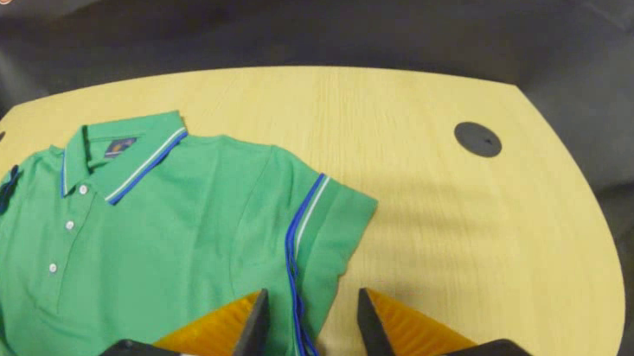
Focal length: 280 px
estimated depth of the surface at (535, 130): 252 millimetres
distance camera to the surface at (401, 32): 298 millimetres
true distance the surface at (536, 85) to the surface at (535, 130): 122 millimetres
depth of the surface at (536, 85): 295 millimetres
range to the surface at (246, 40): 336 millimetres
